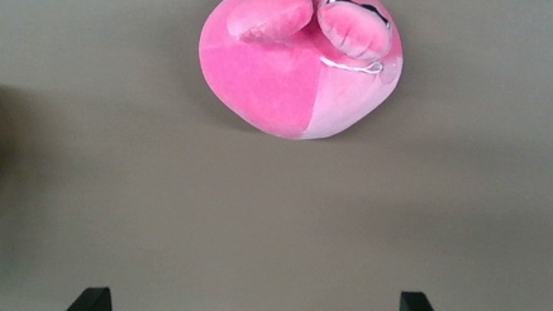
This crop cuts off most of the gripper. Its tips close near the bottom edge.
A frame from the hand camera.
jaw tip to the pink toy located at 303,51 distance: 23.8 cm
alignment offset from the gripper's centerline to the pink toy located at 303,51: right by 2.0 cm / up by 9.2 cm
